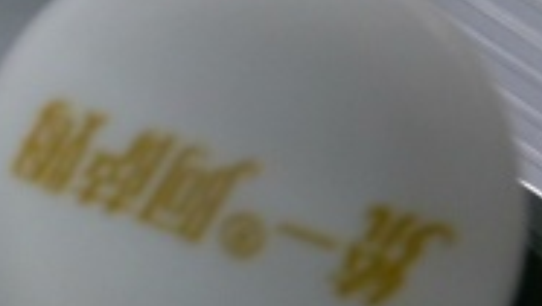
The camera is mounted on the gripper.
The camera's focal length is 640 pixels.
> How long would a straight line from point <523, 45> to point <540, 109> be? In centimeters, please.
approximately 2.1 centimetres
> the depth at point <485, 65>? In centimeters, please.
approximately 20.9 centimetres
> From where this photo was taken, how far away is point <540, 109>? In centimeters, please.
approximately 20.8 centimetres
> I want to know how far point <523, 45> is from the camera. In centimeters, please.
approximately 21.0 centimetres
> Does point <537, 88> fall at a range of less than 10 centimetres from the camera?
no
